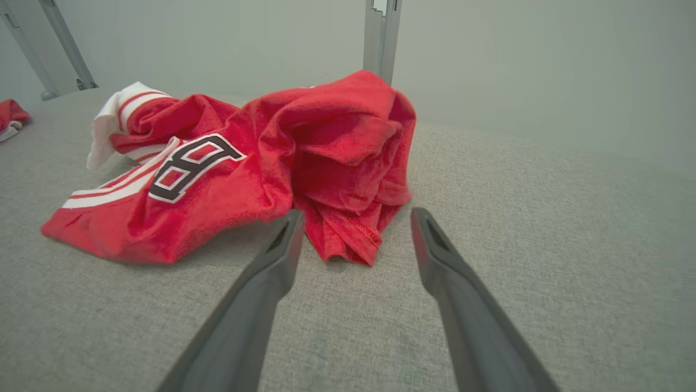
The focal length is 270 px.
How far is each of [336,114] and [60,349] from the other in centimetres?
21.0

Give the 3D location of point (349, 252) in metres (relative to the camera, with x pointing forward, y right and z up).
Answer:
(0.185, 0.001, -0.040)

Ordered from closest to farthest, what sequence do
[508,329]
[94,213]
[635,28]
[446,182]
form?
1. [508,329]
2. [94,213]
3. [446,182]
4. [635,28]

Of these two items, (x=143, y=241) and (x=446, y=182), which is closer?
(x=143, y=241)

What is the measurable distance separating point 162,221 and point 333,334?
0.131m

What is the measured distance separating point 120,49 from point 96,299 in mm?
990

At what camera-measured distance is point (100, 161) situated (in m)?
0.236

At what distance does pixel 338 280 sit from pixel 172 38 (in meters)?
0.887

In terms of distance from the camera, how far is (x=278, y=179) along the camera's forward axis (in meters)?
0.168

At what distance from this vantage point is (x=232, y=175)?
177 millimetres

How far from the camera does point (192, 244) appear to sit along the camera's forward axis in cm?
17.1

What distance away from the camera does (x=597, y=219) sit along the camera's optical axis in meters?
0.232

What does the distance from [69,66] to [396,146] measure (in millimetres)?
1310

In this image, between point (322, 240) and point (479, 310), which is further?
point (322, 240)

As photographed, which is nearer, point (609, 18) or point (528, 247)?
point (528, 247)

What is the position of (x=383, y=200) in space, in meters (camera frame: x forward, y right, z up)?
(0.192, 0.025, -0.004)

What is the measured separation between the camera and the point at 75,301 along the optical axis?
0.164 metres

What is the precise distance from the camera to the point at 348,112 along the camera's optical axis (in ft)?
0.488

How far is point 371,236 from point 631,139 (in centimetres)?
73.5

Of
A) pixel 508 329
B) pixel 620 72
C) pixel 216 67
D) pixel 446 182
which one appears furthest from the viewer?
pixel 216 67

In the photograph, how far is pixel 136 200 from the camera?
0.596 ft

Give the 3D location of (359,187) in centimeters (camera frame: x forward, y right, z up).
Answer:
(17.7, 0.7, 0.5)

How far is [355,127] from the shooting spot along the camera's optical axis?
151 millimetres
